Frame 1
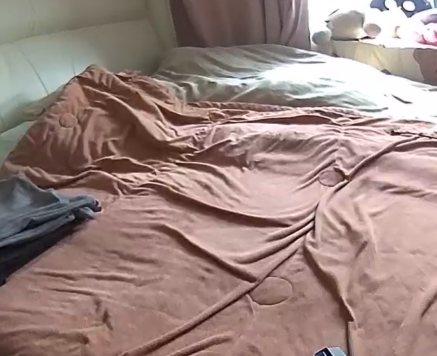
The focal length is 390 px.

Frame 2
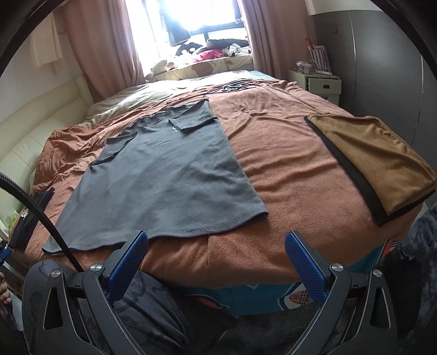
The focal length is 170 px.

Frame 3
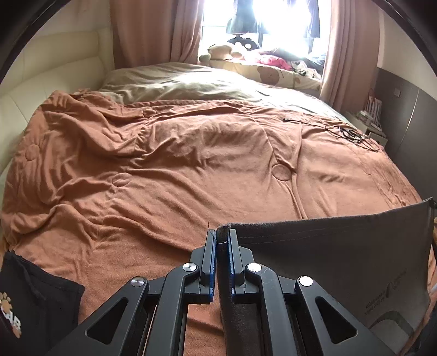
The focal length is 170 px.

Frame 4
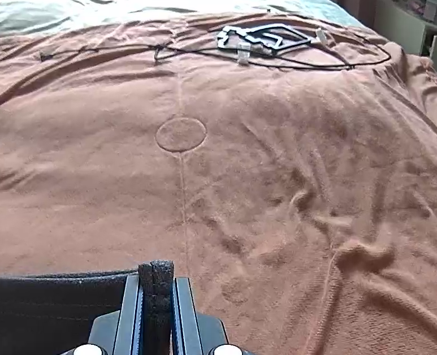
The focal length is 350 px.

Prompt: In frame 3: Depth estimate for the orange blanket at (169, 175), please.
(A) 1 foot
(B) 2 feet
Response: (A)

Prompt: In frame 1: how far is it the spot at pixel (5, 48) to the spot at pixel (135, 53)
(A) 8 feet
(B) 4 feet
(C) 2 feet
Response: (C)

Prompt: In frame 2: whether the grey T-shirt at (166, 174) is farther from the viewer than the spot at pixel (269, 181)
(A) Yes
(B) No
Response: (A)

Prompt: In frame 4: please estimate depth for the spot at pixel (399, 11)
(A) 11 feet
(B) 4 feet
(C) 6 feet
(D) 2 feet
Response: (B)

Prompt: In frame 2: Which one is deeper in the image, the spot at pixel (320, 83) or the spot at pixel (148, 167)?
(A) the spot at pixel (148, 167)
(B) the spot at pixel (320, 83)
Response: (B)

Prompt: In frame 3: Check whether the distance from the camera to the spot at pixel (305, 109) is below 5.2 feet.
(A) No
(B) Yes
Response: (B)

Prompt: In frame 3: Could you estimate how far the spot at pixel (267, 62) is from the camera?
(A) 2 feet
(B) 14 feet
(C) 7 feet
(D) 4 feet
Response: (D)

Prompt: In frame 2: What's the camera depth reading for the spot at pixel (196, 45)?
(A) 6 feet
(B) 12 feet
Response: (A)

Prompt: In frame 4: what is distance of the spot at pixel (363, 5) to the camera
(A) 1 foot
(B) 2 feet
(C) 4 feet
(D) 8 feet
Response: (C)

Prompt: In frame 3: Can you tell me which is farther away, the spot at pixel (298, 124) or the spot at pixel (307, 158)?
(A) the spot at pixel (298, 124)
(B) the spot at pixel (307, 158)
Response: (A)

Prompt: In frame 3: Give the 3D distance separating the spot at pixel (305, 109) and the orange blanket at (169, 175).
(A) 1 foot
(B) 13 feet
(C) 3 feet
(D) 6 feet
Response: (C)

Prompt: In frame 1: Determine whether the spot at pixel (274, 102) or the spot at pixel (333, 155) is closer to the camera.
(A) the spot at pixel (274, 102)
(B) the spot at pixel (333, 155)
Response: (B)

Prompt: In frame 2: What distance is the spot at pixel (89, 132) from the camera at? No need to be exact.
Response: 3 feet

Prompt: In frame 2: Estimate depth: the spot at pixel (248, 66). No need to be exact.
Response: 5 feet

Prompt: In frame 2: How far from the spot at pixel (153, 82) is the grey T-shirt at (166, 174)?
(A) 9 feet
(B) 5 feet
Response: (B)

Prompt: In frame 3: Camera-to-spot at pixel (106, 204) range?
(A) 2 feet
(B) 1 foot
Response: (B)

